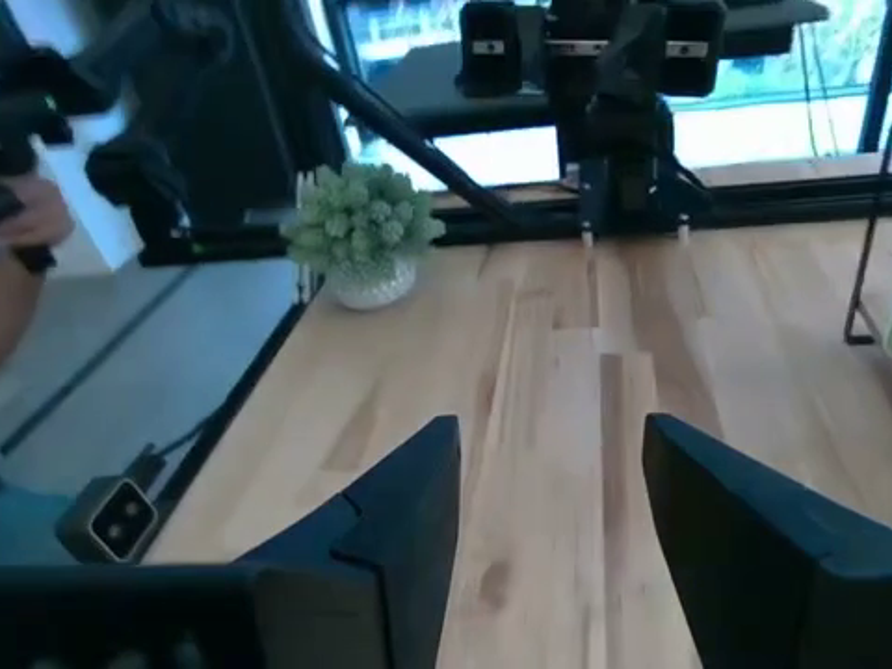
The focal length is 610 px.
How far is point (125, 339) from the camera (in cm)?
216.7
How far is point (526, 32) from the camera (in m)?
0.441
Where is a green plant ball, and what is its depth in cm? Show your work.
Location: (359, 218)
Endpoints: (306, 192), (417, 256)
Size in the image = √((417 - 306)² + (256 - 192)²) = 128 px
True size ≈ 12.0 cm
Depth = focal length · true size / size in the image = 610 · 12.0 / 128 = 57.2 cm
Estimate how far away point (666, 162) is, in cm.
67.7
